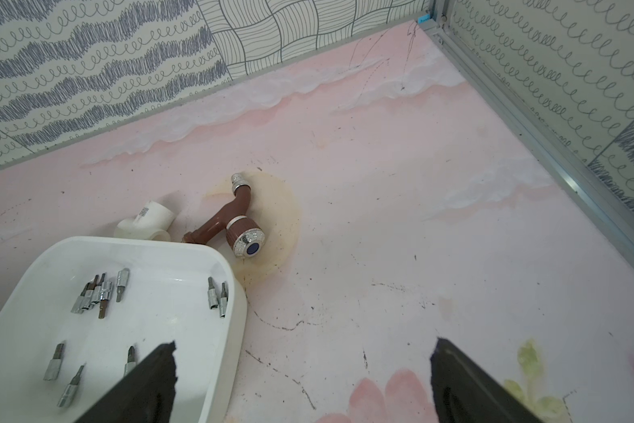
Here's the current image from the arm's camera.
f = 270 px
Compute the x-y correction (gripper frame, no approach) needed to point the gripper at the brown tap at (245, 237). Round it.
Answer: Left by 0.06 m, down by 0.07 m.
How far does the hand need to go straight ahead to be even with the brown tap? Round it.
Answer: Approx. 0.18 m.
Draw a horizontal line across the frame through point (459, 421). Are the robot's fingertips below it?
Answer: No.
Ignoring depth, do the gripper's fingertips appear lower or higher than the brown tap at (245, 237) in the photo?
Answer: Lower.
